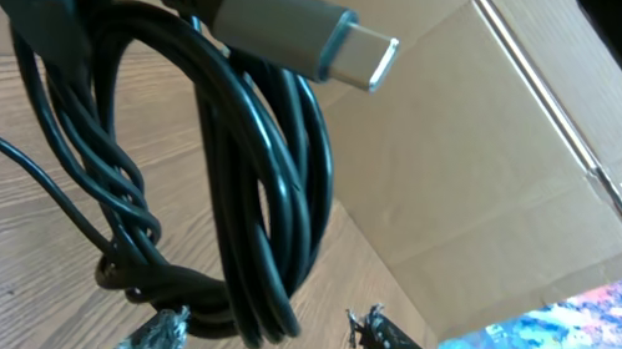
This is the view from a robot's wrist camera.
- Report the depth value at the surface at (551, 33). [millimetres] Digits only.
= 735
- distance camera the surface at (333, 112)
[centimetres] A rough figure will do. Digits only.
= 87
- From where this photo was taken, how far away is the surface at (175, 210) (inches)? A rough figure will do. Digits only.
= 19
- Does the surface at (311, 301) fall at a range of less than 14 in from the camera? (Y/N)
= N
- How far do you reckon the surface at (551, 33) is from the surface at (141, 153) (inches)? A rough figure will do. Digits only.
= 28
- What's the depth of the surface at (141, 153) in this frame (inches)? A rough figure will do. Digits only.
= 19
